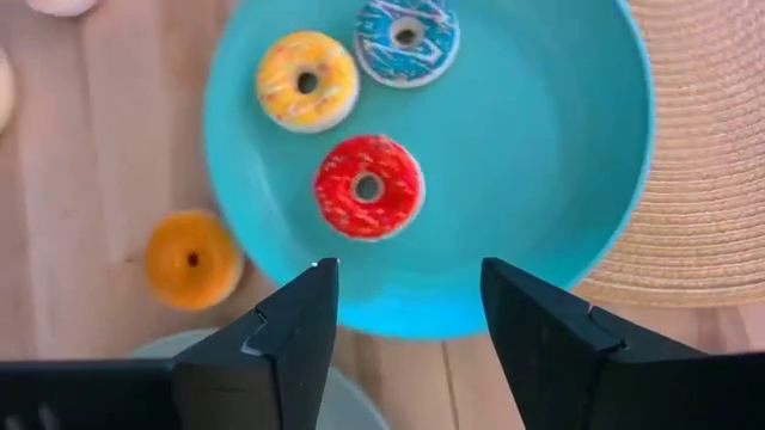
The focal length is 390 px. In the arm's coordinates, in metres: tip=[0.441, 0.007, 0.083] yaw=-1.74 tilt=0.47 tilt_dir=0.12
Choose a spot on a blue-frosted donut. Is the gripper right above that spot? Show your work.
Blue-frosted donut: at (408, 38)
Spot straight below the gripper: (426, 268)
Offset right in the image ≈ -0.007 m
Offset up in the image ≈ 0.108 m
Image right, in the arm's axes = (cos(yaw), sin(yaw)) = (cos(-1.74), sin(-1.74)) = (-0.168, -0.986)
Image up, in the arm's axes = (-sin(yaw), cos(yaw)) = (0.986, -0.168)
Move = offset right × image right + offset up × image up = -0.007 × (-0.168, -0.986) + 0.108 × (0.986, -0.168) = (0.108, -0.011) m
Goal = tip + move = (0.441, 0.007) + (0.108, -0.011) = (0.549, -0.004) m
Length of the move = √(0.108² + (-0.011)²) = 0.109 m
Lined up (within 0.02 m)? 0.109 ≥ 0.02, so no
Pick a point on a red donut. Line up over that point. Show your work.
Red donut: at (367, 189)
Spot straight below the gripper: (426, 268)
Offset right in the image ≈ -0.028 m
Offset up in the image ≈ 0.037 m
Image right, in the arm's axes = (cos(yaw), sin(yaw)) = (cos(-1.74), sin(-1.74)) = (-0.168, -0.986)
Image up, in the arm's axes = (-sin(yaw), cos(yaw)) = (0.986, -0.168)
Move = offset right × image right + offset up × image up = -0.028 × (-0.168, -0.986) + 0.037 × (0.986, -0.168) = (0.041, 0.021) m
Goal = tip + move = (0.441, 0.007) + (0.041, 0.021) = (0.482, 0.028) m
Length of the move = √(0.041² + 0.021²) = 0.046 m
Lined up already (within 0.02 m)? 0.046 ≥ 0.02, so no
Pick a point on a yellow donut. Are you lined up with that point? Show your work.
Yellow donut: at (308, 81)
Spot straight below the gripper: (426, 268)
Offset right in the image ≈ -0.055 m
Offset up in the image ≈ 0.088 m
Image right, in the arm's axes = (cos(yaw), sin(yaw)) = (cos(-1.74), sin(-1.74)) = (-0.168, -0.986)
Image up, in the arm's axes = (-sin(yaw), cos(yaw)) = (0.986, -0.168)
Move = offset right × image right + offset up × image up = -0.055 × (-0.168, -0.986) + 0.088 × (0.986, -0.168) = (0.096, 0.039) m
Goal = tip + move = (0.441, 0.007) + (0.096, 0.039) = (0.537, 0.046) m
Length of the move = √(0.096² + 0.039²) = 0.104 m
Lined up (within 0.02 m)? 0.104 ≥ 0.02, so no
